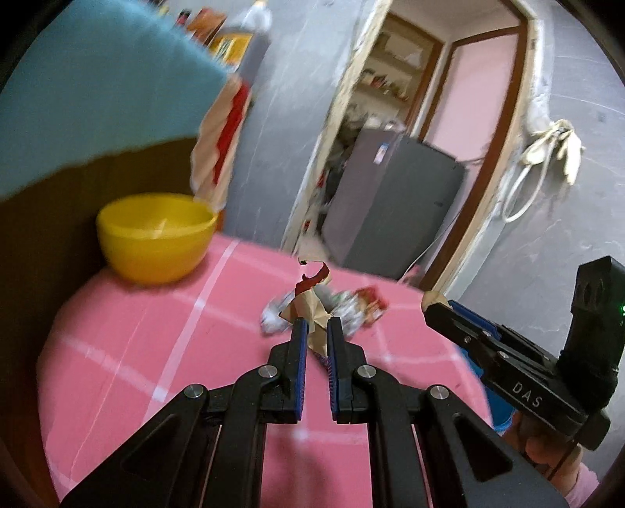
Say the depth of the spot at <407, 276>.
49.5 inches
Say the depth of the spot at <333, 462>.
4.9 inches
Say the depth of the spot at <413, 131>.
61.2 inches
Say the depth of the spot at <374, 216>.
42.8 inches
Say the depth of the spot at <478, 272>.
33.8 inches
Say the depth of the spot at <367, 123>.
59.5 inches
